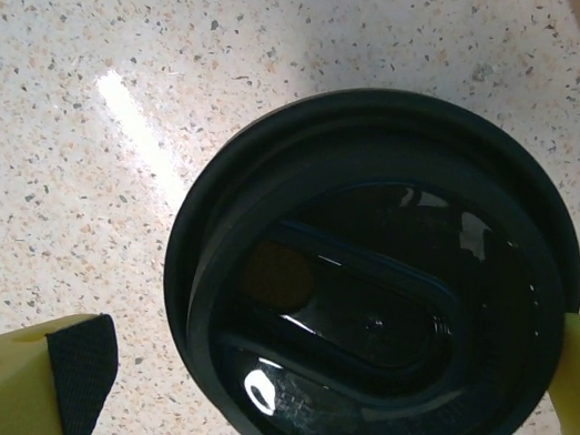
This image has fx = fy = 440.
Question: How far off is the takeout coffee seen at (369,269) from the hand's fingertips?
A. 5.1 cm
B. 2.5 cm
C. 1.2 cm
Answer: B

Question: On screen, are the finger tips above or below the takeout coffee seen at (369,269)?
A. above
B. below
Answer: B

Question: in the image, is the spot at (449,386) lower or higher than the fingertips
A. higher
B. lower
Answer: B

